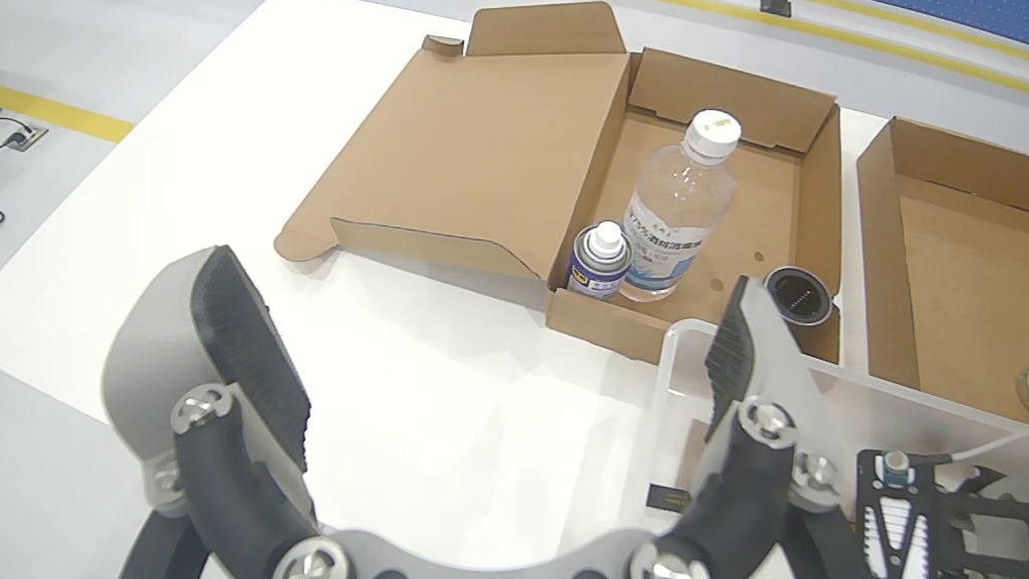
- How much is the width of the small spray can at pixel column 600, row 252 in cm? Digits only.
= 4.1
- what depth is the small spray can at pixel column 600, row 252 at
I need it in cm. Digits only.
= 33.9
